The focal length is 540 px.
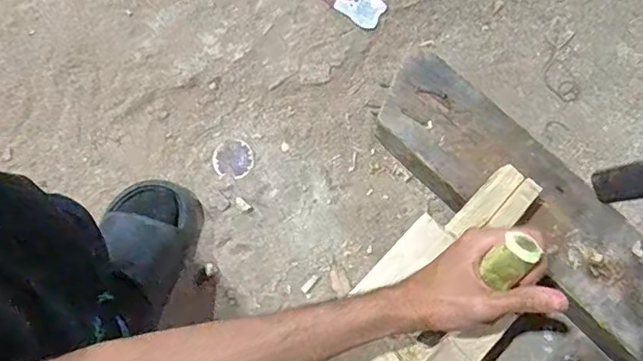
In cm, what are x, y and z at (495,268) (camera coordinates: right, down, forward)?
(13.3, 6.8, 40.9)

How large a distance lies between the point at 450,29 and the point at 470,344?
1.428 feet

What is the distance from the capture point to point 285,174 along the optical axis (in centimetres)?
71.3

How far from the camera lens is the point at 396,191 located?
27.18 inches

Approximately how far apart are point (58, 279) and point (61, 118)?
1.080ft

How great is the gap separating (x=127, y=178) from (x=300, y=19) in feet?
1.05

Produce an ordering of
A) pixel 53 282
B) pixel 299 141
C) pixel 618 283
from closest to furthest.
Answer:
pixel 53 282 → pixel 618 283 → pixel 299 141

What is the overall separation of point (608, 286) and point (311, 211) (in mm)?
355

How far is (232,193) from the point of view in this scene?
0.71 metres

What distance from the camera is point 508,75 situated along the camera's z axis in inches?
28.75

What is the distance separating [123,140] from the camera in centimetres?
73.1

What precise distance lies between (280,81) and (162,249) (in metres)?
0.27

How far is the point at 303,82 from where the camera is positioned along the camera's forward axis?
72.9 centimetres

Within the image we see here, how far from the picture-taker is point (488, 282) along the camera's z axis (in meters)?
0.42

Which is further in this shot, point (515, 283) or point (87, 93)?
point (87, 93)

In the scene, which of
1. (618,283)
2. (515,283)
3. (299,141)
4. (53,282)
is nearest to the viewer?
(515,283)

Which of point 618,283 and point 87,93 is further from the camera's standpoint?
point 87,93

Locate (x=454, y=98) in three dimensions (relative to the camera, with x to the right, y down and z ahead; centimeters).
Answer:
(16.1, -10.0, 64.3)

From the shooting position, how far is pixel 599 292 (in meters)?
0.58

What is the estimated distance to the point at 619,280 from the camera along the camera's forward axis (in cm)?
58.6

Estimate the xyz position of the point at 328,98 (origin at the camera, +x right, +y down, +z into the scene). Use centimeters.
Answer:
(0.9, -11.3, 72.9)

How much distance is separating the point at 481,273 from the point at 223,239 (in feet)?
1.21

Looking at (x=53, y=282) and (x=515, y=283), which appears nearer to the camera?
(x=515, y=283)
